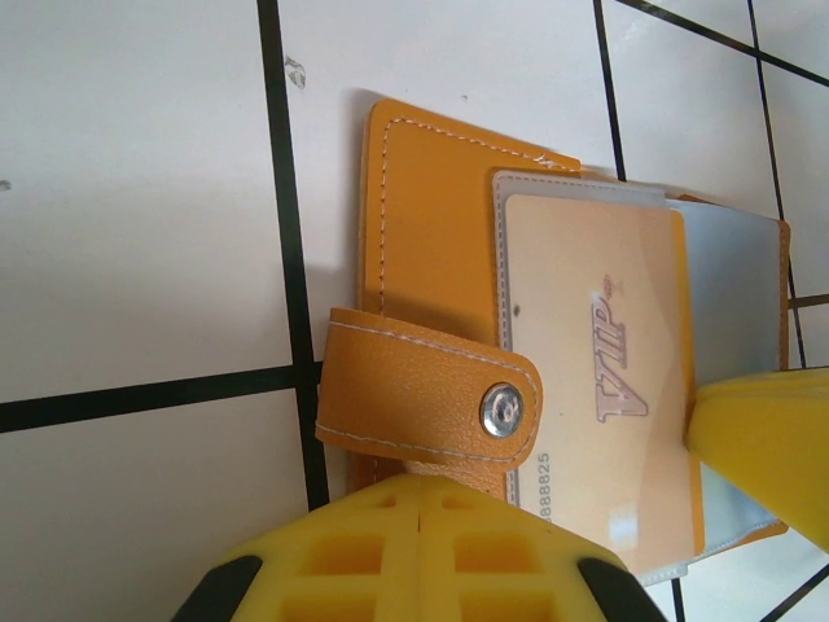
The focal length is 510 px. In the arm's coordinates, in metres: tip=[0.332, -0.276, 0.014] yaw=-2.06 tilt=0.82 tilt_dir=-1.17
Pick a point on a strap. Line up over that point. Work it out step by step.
Strap: pixel (408, 395)
Going straight down, the gripper lands at: (402, 495)
Offset right in the picture ~ -0.011 m
Offset up in the picture ~ 0.020 m
Picture right, in the arm's axes = (cos(yaw), sin(yaw)) = (cos(-2.06), sin(-2.06)) = (-0.470, -0.883)
Picture up, in the arm's axes = (-sin(yaw), cos(yaw)) = (0.883, -0.470)
Move = offset right * picture right + offset up * picture up = -0.011 * (-0.470, -0.883) + 0.020 * (0.883, -0.470) = (0.023, 0.000) m
Goal = tip + move = (0.332, -0.276) + (0.023, 0.000) = (0.355, -0.276) m
Length of the move = sqrt(0.023**2 + 0.000**2) = 0.023 m
Lined up to begin with (within 0.02 m)? 0.023 >= 0.02, so no
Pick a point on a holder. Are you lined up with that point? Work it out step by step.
Holder: pixel (426, 219)
Going straight down, the gripper lands at: (402, 495)
Offset right in the picture ~ 0.001 m
Offset up in the picture ~ 0.054 m
Picture right, in the arm's axes = (cos(yaw), sin(yaw)) = (cos(-2.06), sin(-2.06)) = (-0.470, -0.883)
Picture up, in the arm's axes = (-sin(yaw), cos(yaw)) = (0.883, -0.470)
Move = offset right * picture right + offset up * picture up = 0.001 * (-0.470, -0.883) + 0.054 * (0.883, -0.470) = (0.047, -0.026) m
Goal = tip + move = (0.332, -0.276) + (0.047, -0.026) = (0.379, -0.302) m
Length of the move = sqrt(0.047**2 + (-0.026)**2) = 0.054 m
Lined up (within 0.02 m)? 0.054 >= 0.02, so no
